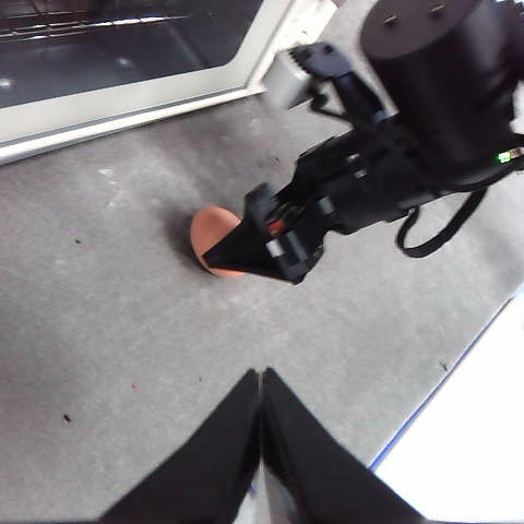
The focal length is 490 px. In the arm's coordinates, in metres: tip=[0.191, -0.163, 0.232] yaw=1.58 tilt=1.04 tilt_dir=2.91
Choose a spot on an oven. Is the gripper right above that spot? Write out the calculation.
Oven: at (14, 79)
Going straight down, the gripper lands at: (121, 523)
Error right in the picture ≈ -0.112 m
Error up in the picture ≈ 0.204 m
Picture right, in the arm's axes = (cos(yaw), sin(yaw)) = (cos(1.58), sin(1.58)) = (-0.009, 1.000)
Picture up, in the arm's axes = (-sin(yaw), cos(yaw)) = (-1.000, -0.009)
Move = error right × picture right + error up × picture up = -0.112 × (-0.009, 1.000) + 0.204 × (-1.000, -0.009) = (-0.203, -0.114) m
Goal = tip + move = (0.191, -0.163) + (-0.203, -0.114) = (-0.012, -0.277) m
Length of the move = √((-0.203)² + (-0.114)²) = 0.233 m
Lined up (within 0.02 m)? 0.233 ≥ 0.02, so no
